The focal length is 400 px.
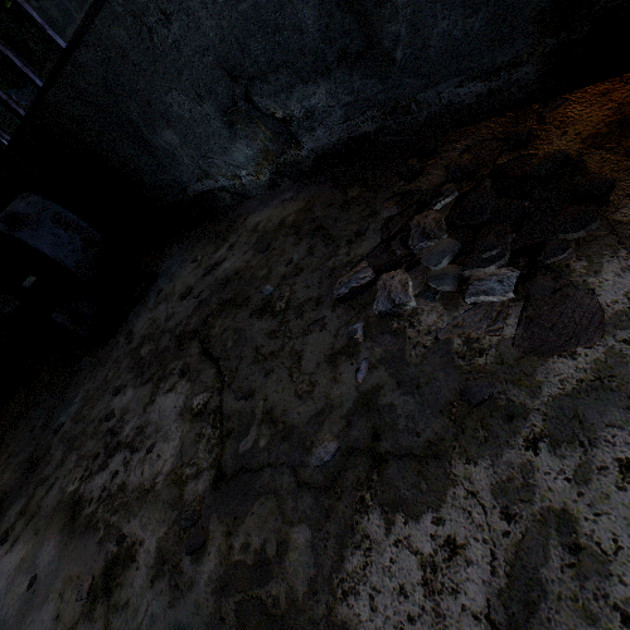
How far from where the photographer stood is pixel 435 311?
2545mm

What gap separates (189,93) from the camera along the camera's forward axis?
16.4 feet

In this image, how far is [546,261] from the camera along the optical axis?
87.5 inches

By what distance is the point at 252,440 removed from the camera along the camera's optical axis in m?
2.86

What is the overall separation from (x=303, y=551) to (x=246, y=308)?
2501mm

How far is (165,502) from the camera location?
3.03m

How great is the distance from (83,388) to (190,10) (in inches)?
180

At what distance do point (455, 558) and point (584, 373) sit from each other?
997 mm

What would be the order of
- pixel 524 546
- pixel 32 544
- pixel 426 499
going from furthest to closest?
1. pixel 32 544
2. pixel 426 499
3. pixel 524 546

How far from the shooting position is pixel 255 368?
11.1 feet

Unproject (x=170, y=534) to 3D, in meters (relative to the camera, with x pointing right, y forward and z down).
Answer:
(-0.97, 2.78, 1.50)

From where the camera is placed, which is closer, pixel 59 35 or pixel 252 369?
pixel 252 369

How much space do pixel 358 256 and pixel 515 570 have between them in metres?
2.51

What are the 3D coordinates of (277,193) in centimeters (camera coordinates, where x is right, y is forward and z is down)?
(-50, 565, -167)

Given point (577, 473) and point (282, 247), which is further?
point (282, 247)

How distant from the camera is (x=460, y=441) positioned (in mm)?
1928

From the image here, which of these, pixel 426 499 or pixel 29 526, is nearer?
pixel 426 499

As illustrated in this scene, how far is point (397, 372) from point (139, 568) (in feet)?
7.19

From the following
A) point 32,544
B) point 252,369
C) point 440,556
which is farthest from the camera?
point 32,544

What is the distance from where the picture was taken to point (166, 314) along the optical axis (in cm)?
535

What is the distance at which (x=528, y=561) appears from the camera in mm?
1479

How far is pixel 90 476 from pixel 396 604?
337 centimetres

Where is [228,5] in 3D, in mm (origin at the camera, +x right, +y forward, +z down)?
(-785, 3840, -2854)
